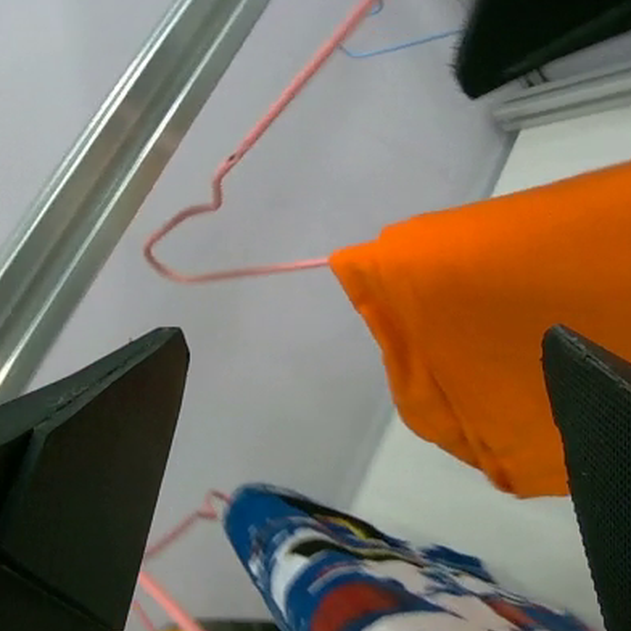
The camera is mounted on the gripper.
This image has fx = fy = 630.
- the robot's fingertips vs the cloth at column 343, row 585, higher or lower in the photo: higher
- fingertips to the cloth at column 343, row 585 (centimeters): 22
